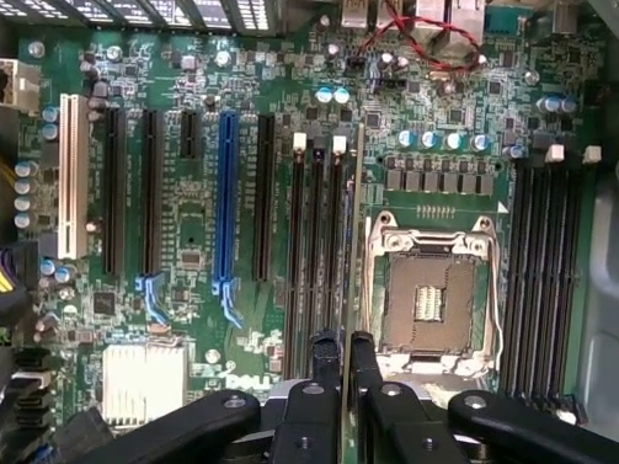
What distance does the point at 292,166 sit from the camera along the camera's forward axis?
26.6cm

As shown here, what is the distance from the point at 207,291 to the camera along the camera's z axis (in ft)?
0.891

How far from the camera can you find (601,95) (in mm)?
260

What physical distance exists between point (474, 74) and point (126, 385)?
25.6cm

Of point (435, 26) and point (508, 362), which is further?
point (508, 362)

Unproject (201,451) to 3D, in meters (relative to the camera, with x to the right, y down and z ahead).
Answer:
(-0.021, 0.042, 0.093)

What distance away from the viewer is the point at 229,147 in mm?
254

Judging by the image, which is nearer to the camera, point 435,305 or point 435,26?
point 435,26

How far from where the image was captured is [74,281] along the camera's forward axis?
0.268m

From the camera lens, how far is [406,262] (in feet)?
0.890

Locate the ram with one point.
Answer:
(353, 222)

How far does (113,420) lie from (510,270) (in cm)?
23.6

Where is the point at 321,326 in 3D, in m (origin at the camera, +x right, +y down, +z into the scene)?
(0.007, 0.053, 0.273)

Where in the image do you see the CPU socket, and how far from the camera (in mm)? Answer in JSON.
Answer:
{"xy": [432, 300], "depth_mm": 275}

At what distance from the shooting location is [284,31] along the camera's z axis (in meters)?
0.253

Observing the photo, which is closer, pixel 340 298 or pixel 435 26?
pixel 435 26

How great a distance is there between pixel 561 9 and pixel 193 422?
0.255 metres

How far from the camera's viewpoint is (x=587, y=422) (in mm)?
276

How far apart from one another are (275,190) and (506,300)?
0.145 metres
